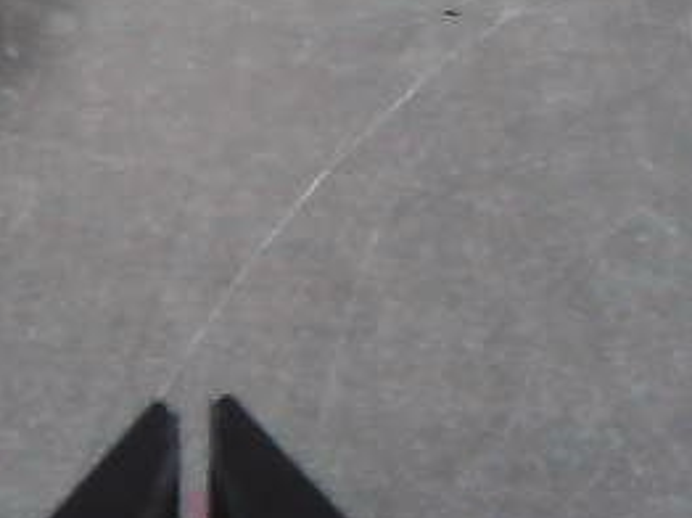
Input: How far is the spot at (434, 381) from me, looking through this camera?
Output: 30.0 centimeters.
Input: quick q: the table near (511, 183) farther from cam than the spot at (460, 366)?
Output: Yes.
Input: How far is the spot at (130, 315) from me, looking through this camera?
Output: 30.2 centimeters.
